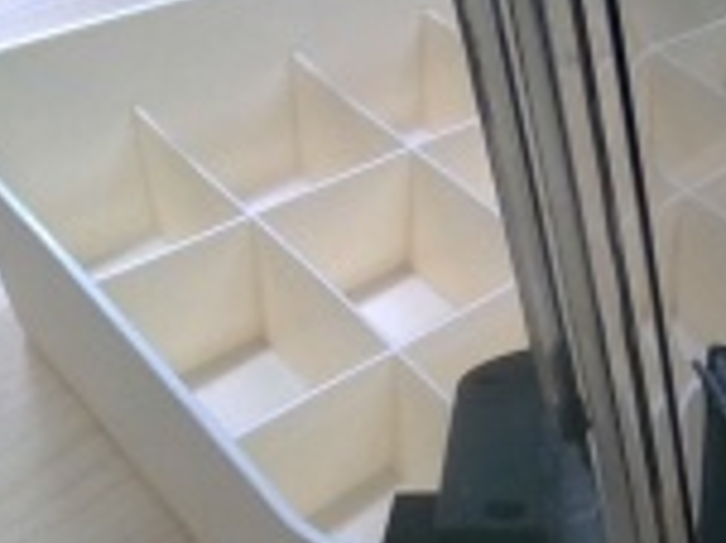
Prompt: What's the camera depth reading for the surface at column 646, row 348?
Response: About 3.3 in from the camera.

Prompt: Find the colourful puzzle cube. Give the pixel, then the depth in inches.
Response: I can't answer that: there isn't a colourful puzzle cube in the photo.

Prompt: At what distance from the camera does the surface at column 415, row 2 appear?
Response: Roughly 15.1 in.

Prompt: Can you see the tray?
Response: Yes

